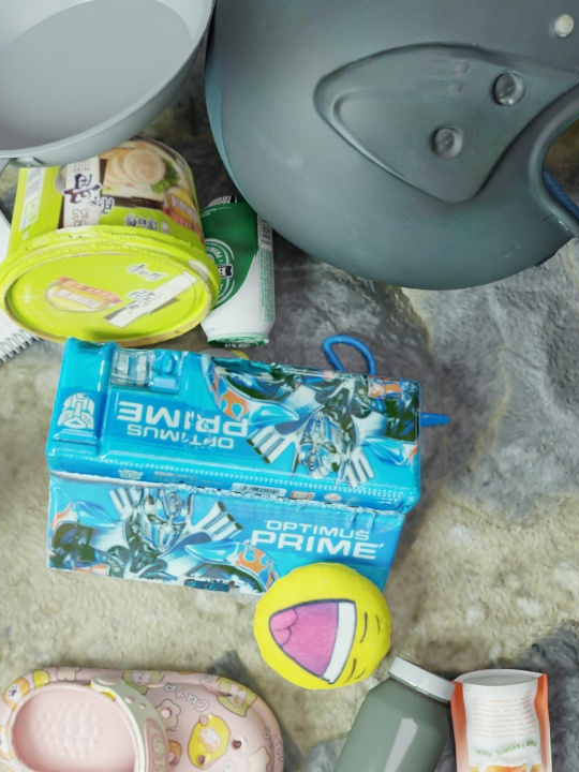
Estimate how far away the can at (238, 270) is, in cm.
69.3
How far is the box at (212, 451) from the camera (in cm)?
65.6
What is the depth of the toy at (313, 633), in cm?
66.6
